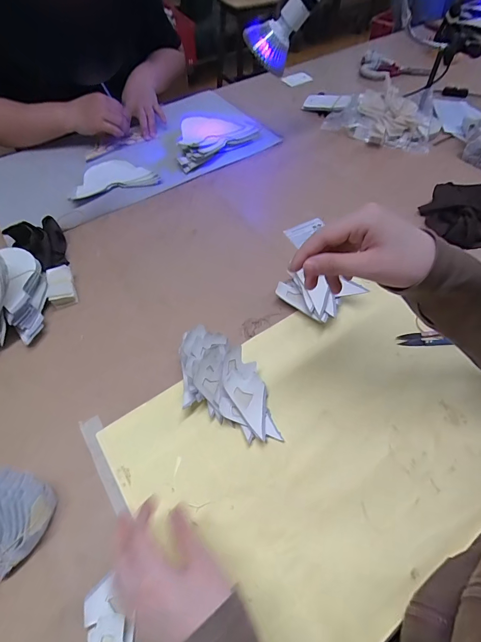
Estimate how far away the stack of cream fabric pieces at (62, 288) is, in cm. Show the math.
Opposite edges: (55, 267), (64, 305)
Real size ≈ 5.8 cm
Size in pixels = √((64 - 55)² + (305 - 267)²) = 39 px
Focal length ≈ 350 px
Depth = focal length × real size / size in pixels = 350 × 5.8 / 39 = 52.1 cm
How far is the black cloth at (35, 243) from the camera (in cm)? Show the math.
Opposite edges: (12, 246), (63, 233)
Real size ≈ 8.3 cm
Size in pixels = √((63 - 12)² + (246 - 233)²) = 53 px
Depth = focal length × real size / size in pixels = 350 × 8.3 / 53 = 54.8 cm
